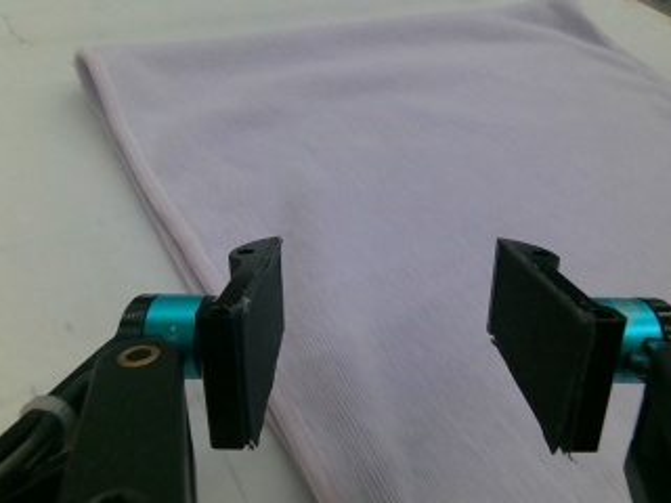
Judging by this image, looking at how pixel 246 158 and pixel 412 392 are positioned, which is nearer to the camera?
pixel 412 392

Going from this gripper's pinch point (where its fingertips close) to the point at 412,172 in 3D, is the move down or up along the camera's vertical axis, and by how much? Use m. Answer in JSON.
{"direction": "up", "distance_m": 0.046}

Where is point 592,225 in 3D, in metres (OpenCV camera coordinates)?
(0.125, -0.013, 0.217)

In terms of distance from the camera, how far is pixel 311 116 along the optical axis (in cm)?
23.8

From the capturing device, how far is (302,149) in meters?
0.219

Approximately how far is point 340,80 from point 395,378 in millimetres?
185

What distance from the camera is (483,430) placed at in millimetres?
143

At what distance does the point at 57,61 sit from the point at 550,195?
26.1 cm

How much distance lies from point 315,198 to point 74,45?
16.6 centimetres

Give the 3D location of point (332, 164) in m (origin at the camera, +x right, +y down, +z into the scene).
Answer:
(-0.001, -0.041, 0.216)

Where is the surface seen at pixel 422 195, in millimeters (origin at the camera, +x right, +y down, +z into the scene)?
(41, -26, 211)

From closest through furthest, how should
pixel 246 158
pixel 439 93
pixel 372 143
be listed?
1. pixel 246 158
2. pixel 372 143
3. pixel 439 93

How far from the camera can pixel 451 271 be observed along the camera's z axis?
18.4cm

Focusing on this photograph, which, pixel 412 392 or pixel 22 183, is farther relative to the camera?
pixel 22 183

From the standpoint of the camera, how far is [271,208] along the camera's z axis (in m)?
0.192

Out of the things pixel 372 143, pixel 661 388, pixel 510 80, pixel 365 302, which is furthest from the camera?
pixel 510 80

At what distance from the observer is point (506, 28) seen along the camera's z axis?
36.1 cm

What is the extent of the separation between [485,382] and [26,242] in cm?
16.8

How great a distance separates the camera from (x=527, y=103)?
28.6 centimetres

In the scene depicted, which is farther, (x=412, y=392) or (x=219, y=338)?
(x=412, y=392)

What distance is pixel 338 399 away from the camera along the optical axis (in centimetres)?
14.3

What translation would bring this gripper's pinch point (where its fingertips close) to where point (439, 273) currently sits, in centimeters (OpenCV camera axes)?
(3.0, 0.1, 6.9)

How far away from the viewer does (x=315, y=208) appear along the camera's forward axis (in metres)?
0.196

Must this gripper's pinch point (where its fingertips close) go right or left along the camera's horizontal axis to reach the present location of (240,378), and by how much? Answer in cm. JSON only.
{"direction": "left", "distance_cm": 2.7}

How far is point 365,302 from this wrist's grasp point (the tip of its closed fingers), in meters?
0.056

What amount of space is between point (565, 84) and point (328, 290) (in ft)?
0.833

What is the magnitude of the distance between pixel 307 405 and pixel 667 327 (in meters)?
0.098
